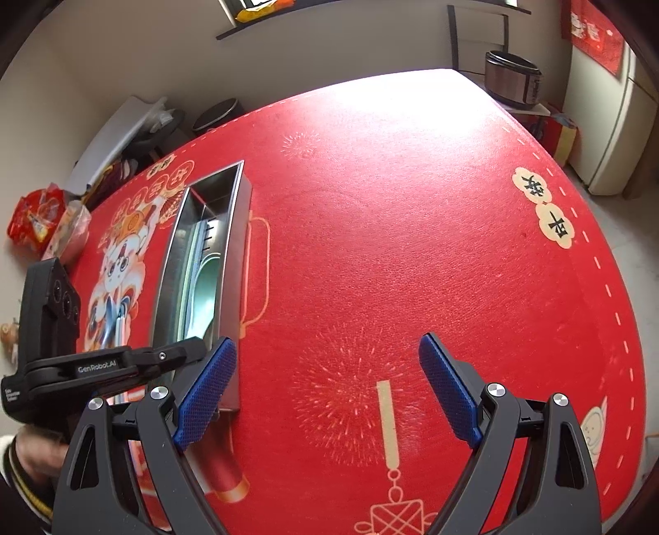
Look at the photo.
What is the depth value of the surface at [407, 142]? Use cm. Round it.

28 centimetres

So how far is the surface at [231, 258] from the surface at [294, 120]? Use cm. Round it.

29 centimetres

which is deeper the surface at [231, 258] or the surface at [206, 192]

the surface at [206, 192]

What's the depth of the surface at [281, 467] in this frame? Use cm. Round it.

16 centimetres

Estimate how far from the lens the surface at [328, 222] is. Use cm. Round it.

25 centimetres

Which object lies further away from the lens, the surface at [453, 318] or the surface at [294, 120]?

the surface at [294, 120]

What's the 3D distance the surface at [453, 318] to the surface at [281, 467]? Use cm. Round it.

18 centimetres

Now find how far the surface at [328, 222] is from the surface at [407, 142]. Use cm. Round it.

16 centimetres

